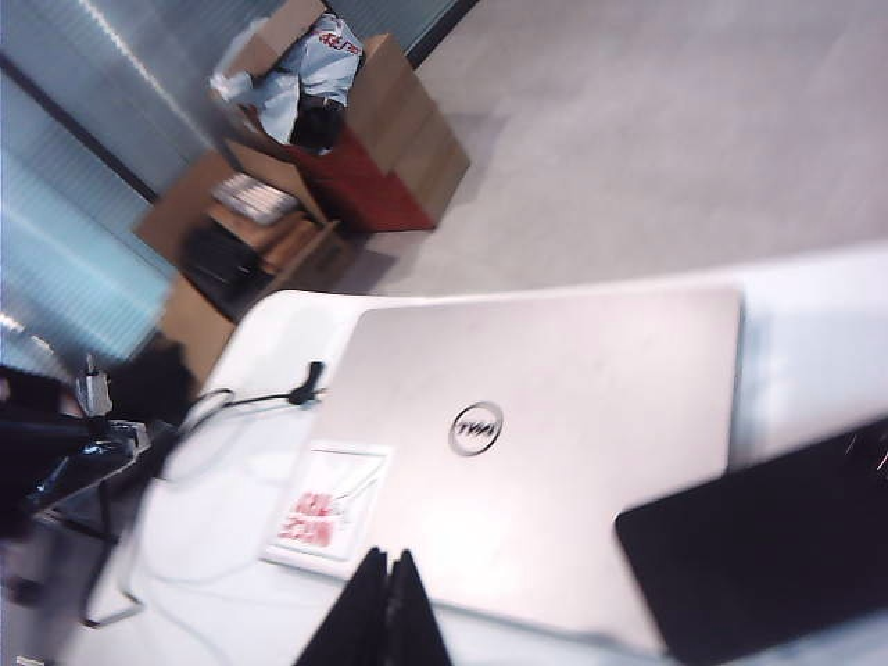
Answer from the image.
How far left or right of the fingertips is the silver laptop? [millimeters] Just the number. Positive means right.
40
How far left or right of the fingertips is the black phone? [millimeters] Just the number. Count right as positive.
151
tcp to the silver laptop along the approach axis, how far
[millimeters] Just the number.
265
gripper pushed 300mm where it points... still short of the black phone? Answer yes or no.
No
